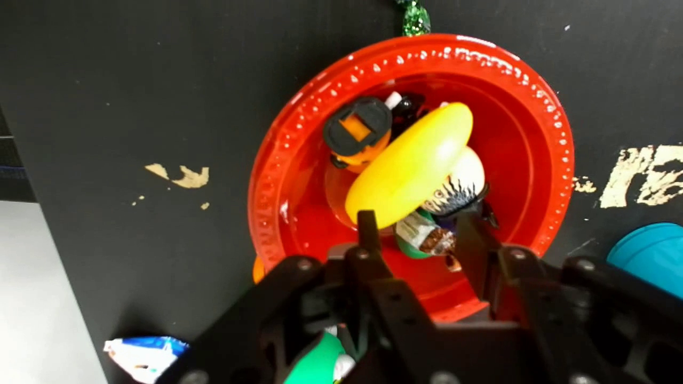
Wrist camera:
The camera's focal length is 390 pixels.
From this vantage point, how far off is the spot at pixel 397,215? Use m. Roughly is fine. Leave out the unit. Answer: 0.19
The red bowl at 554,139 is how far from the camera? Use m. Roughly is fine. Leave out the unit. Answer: 0.19
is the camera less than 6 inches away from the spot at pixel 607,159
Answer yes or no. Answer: No
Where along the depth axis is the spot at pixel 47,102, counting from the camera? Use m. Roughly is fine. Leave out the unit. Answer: 0.23
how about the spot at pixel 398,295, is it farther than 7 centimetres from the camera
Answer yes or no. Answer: Yes
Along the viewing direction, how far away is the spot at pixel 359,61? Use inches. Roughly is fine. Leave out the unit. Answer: 7
